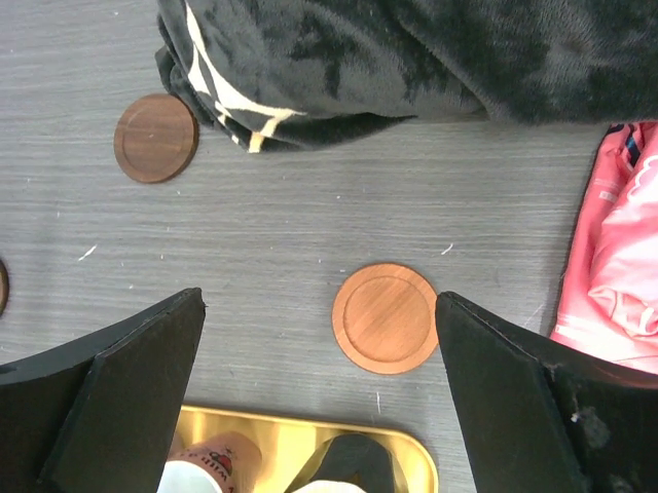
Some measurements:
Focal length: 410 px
(1) Determine whether the black floral blanket near <411, 51> is positioned farther from the camera than point <297, 400>. Reply YES or NO.
Solution: NO
(2) What's the depth to point <234, 268>? Give it in centimetres. Round it.
Solution: 36 centimetres
(3) Point <532, 239> — depth? Give it in centimetres. Round it.
Solution: 32 centimetres
(4) distance camera point <550, 112>
Give it in centimetres. Round it.
Solution: 25 centimetres
(5) Compute the depth of point <451, 251> in camera coordinates. Give it in centimetres. Round it.
Solution: 33 centimetres
(6) Point <431, 36> or point <191, 201>, which one's closer?
Solution: point <431, 36>
